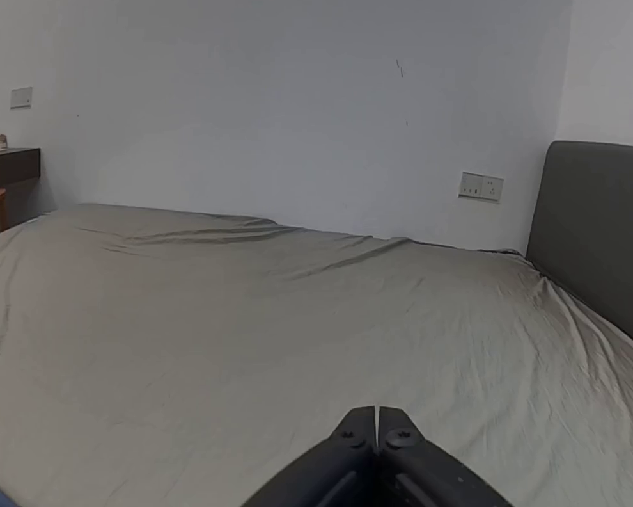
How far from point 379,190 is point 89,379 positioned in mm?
1136

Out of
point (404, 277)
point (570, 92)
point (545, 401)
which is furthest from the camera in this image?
point (570, 92)

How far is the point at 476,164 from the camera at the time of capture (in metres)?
1.278

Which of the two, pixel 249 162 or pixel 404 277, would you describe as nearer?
pixel 404 277

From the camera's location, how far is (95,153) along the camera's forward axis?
4.557ft

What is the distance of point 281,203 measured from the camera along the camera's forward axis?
1394 mm

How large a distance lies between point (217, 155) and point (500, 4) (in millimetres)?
1259

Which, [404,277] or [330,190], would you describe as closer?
[404,277]

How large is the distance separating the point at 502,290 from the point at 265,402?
2.561 feet

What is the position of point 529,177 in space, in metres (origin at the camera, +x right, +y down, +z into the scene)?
(0.849, -0.312, 1.266)

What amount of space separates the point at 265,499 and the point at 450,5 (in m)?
1.513

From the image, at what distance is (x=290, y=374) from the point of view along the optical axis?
21.97 inches

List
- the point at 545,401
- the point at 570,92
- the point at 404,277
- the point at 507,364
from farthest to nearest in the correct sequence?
the point at 570,92 > the point at 404,277 > the point at 507,364 > the point at 545,401

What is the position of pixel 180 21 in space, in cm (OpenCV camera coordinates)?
(-57.5, -89.6, 120.0)

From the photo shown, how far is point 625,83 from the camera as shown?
772 mm

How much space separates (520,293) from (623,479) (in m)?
0.699

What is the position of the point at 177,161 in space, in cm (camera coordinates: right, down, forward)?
(-56.5, -35.9, 137.5)

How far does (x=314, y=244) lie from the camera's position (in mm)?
1211

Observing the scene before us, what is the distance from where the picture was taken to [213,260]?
0.995m

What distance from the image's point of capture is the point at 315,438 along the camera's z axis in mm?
432

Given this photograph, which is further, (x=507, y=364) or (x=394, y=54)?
(x=394, y=54)

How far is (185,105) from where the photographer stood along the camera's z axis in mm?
1305

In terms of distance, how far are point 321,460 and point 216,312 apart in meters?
0.682
